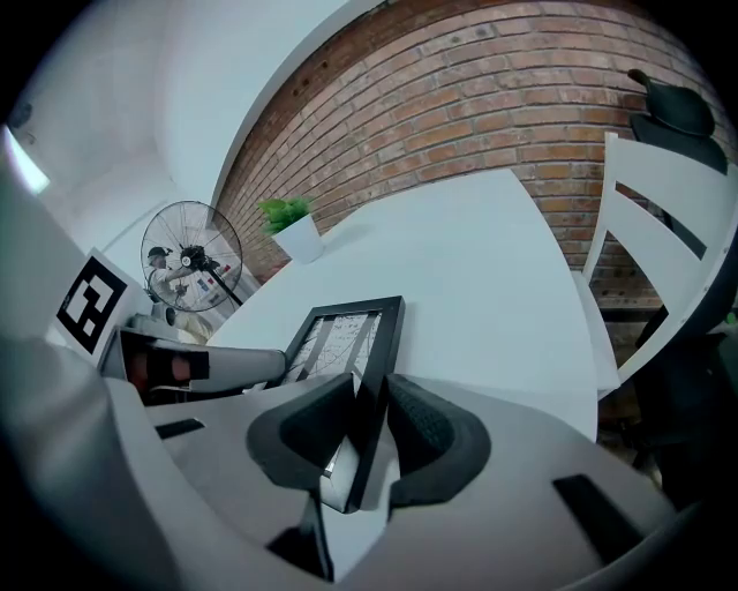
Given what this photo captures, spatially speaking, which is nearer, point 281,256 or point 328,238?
point 328,238

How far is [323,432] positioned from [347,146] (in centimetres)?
86.4

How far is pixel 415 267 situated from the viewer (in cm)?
20.7

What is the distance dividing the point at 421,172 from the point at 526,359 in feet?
2.257

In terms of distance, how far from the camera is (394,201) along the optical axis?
0.545 meters

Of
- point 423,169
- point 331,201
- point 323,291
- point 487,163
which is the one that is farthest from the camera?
point 331,201

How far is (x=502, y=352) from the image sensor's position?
9.4cm

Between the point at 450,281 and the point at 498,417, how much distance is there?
0.122 m

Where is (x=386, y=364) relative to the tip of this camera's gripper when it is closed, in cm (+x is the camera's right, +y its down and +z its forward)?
(1.8, -0.3, 0.9)

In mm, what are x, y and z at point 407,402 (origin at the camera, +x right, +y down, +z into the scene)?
(18, 55, 78)

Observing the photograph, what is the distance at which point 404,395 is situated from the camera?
0.082m

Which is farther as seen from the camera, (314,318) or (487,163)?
(487,163)

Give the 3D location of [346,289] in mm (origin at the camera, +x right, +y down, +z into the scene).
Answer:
(-33, -3, 238)

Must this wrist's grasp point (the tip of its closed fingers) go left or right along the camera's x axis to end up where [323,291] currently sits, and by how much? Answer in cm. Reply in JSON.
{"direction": "left", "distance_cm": 6.5}

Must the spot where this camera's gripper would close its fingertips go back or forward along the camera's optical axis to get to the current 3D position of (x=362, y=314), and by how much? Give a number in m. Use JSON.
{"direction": "forward", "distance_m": 0.042}

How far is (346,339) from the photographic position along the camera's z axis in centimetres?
13.9

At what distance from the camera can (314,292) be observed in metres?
0.273

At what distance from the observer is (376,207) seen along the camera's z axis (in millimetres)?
590

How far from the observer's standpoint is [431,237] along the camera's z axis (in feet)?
0.813

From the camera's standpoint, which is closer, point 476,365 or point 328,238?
point 476,365

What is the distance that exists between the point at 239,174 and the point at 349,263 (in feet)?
4.770

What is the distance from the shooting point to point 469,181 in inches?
16.08

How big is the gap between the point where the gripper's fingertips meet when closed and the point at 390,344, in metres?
0.031

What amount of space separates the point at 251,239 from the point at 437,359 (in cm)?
204.1

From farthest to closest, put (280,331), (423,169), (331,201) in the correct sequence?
(331,201) > (423,169) > (280,331)

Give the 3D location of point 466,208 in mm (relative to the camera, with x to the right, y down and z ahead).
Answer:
(175, -152, 279)

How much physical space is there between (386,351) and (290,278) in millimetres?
336
